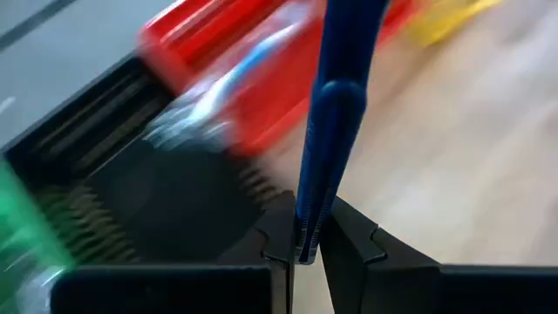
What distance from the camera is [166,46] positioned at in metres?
0.181

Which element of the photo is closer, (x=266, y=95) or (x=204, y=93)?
(x=204, y=93)

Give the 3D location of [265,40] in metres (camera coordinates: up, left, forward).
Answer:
(0.078, 0.010, 0.185)

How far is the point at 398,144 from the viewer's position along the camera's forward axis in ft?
0.713

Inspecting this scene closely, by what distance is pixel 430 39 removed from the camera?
0.233 meters

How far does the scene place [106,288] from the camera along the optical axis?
1.37 inches

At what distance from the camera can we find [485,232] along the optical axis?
0.652 feet

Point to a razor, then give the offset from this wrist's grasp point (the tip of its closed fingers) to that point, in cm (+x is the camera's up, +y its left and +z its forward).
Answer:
(336, 113), offset (2.7, 0.0, -5.8)

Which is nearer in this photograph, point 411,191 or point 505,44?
point 411,191

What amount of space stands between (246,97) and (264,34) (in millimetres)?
54

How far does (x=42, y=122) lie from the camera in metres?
0.164

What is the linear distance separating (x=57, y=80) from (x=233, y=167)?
0.575 ft

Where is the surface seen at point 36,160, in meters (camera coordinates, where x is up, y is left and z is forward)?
(-0.001, 0.155, 0.176)

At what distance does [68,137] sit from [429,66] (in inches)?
10.83

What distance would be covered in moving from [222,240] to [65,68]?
0.671 ft

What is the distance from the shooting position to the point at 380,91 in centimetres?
23.0

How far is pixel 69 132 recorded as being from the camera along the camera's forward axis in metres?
0.179

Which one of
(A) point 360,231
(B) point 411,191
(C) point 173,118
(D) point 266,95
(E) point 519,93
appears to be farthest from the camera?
(E) point 519,93
